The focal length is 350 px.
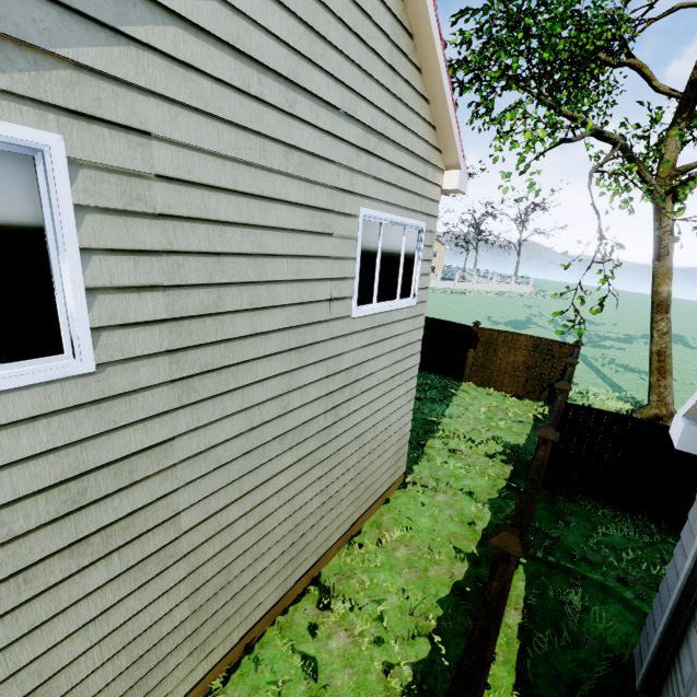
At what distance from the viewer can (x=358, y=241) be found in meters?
4.46

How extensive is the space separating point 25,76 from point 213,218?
47.7 inches

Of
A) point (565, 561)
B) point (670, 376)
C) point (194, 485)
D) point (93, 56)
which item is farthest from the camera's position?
point (670, 376)

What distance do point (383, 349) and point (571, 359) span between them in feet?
22.5

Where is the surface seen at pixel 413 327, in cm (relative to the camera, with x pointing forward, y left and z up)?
(642, -118, 38)

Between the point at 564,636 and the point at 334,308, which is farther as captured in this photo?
the point at 564,636

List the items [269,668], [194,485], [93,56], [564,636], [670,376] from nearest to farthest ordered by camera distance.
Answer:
[93,56] → [194,485] → [269,668] → [564,636] → [670,376]

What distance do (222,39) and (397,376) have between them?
5039 mm

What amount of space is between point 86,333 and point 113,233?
665mm

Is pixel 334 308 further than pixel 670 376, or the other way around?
pixel 670 376

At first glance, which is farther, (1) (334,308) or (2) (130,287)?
(1) (334,308)

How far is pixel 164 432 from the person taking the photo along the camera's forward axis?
286 cm

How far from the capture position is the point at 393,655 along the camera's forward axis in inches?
177

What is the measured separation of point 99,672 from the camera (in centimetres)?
285

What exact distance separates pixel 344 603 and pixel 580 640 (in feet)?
10.8

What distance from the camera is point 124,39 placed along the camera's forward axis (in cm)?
210

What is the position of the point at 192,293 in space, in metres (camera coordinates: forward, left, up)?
(2.80, 1.25, 0.44)

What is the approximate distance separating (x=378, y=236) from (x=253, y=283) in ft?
7.59

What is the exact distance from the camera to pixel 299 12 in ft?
9.92

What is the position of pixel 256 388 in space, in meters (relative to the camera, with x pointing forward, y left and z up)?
(3.59, 0.94, -0.41)

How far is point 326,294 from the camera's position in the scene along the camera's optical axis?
417 centimetres

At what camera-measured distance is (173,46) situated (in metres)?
2.31

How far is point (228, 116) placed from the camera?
272 centimetres
